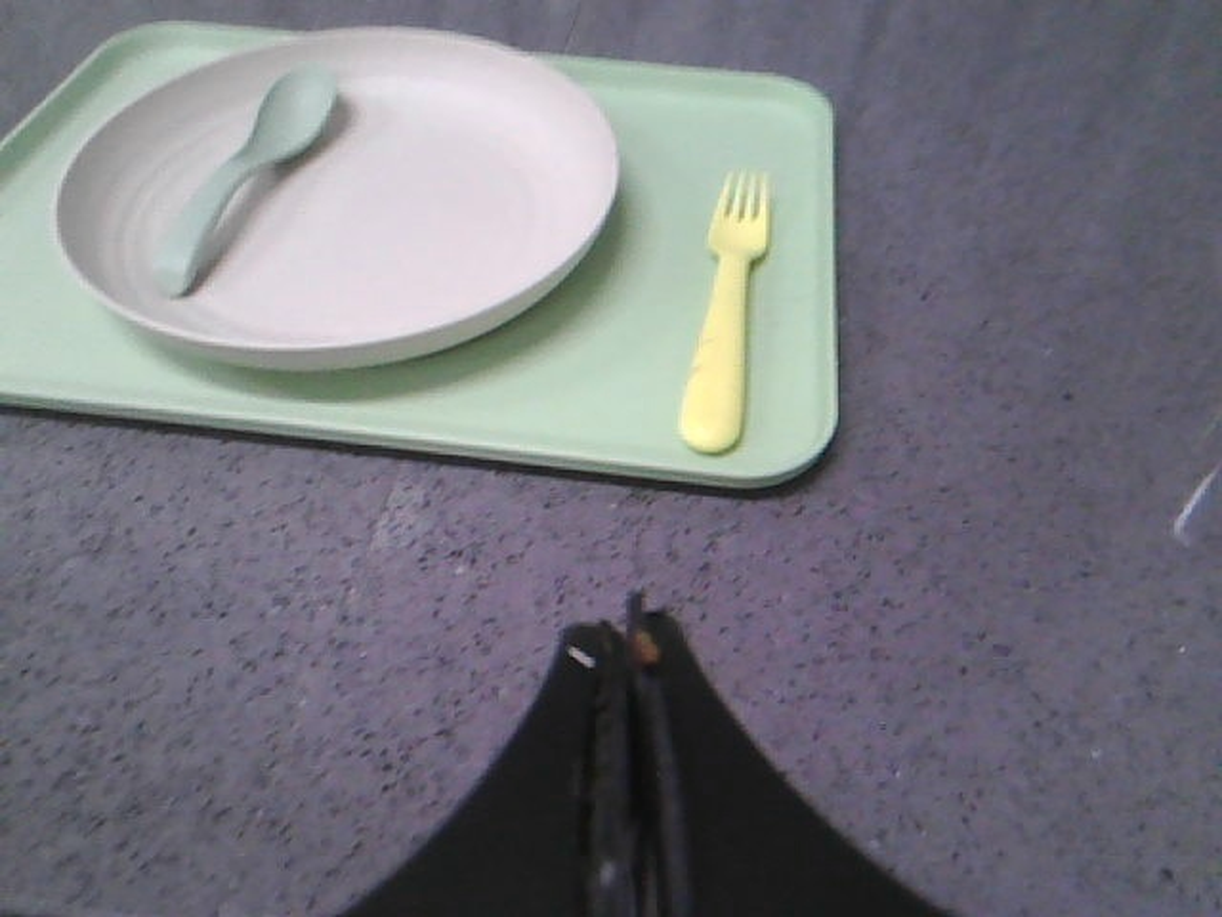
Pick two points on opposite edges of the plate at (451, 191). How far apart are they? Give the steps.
Physical size ≈ 21.6 cm
Edge pixels: (59, 234), (617, 164)
Size in the image = √((617 − 59)² + (234 − 164)²) = 562 px
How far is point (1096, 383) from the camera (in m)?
0.355
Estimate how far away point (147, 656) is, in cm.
27.1
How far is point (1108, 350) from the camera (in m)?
0.366
